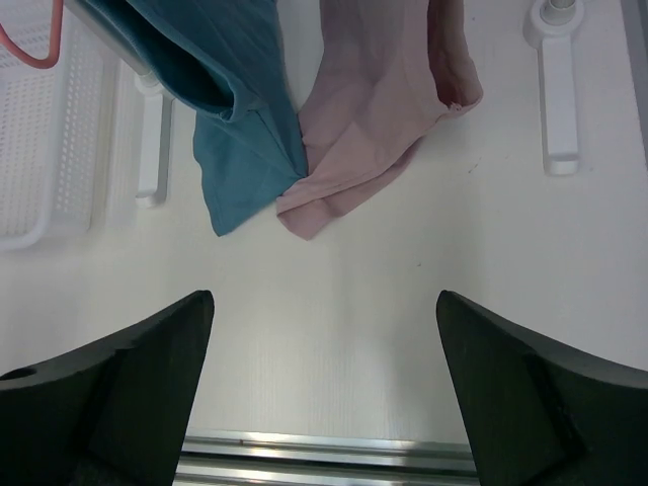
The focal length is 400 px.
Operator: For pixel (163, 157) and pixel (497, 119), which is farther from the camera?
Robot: pixel (163, 157)
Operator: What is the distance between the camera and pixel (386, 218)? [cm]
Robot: 46.4
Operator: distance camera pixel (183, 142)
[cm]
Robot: 54.1
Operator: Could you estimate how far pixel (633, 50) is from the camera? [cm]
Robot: 43.9
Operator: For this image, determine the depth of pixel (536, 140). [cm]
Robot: 44.3
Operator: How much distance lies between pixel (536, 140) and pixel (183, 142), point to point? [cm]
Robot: 44.4
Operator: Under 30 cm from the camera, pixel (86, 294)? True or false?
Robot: False.
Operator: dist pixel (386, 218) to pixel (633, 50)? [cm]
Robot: 33.2
